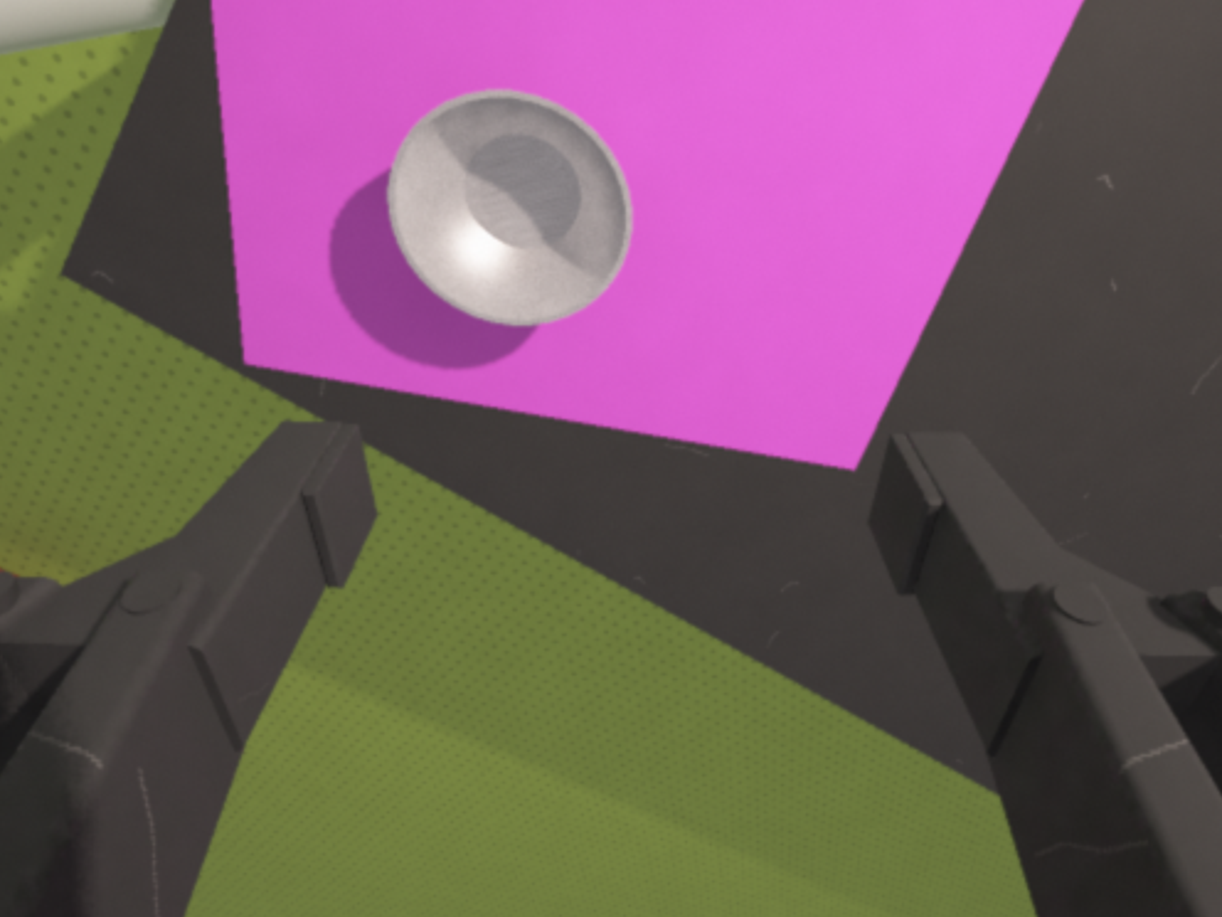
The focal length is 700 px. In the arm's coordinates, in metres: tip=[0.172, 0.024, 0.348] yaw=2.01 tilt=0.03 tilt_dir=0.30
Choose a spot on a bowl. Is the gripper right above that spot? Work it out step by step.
Bowl: at (511, 208)
Where the gripper would land: (635, 93)
Error right in the picture ≈ -0.065 m
Error up in the picture ≈ -0.058 m
Picture right, in the arm's axes = (cos(yaw), sin(yaw)) = (cos(2.01), sin(2.01)) = (-0.425, 0.905)
Picture up, in the arm's axes = (-sin(yaw), cos(yaw)) = (-0.905, -0.425)
Move = error right × picture right + error up × picture up = -0.065 × (-0.425, 0.905) + (-0.058) × (-0.905, -0.425) = (0.080, -0.034) m
Goal = tip + move = (0.172, 0.024) + (0.080, -0.034) = (0.252, -0.010) m
Length of the move = √(0.080² + (-0.034)²) = 0.087 m
Lined up (within 0.02 m)? 0.087 ≥ 0.02, so no
